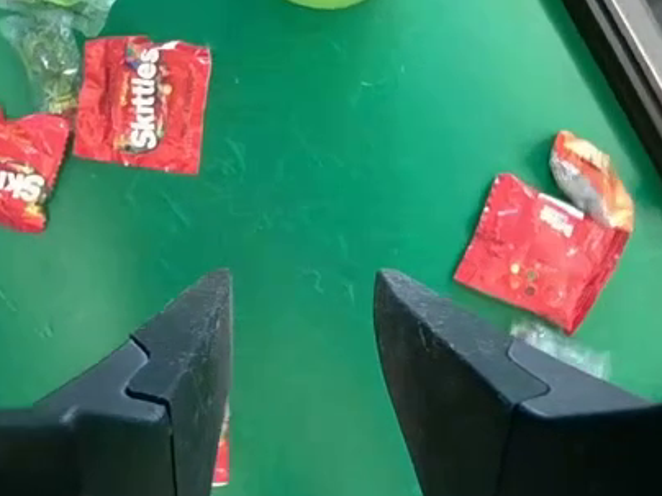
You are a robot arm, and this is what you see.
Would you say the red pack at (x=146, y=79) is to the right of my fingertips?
No.
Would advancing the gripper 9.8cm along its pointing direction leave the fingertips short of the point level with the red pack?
Yes.
